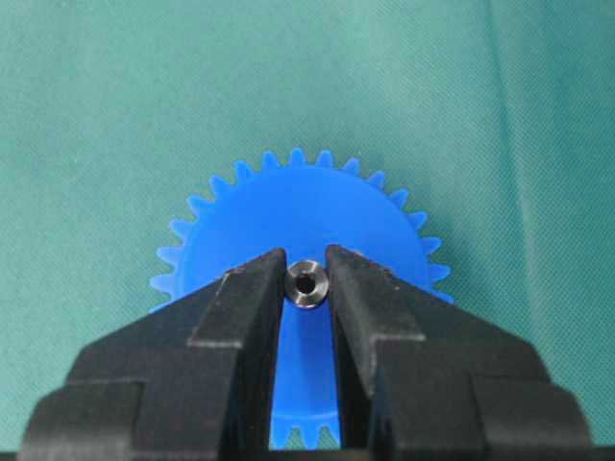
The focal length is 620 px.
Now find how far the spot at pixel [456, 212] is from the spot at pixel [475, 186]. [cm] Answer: 1.2 cm.
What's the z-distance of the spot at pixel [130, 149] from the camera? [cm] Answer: 21.9 cm.
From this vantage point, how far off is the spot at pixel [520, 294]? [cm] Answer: 21.9 cm.
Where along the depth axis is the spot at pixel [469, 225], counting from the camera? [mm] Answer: 222 mm.
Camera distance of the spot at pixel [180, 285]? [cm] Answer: 17.5 cm.
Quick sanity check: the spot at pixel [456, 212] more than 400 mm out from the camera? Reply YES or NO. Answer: NO.
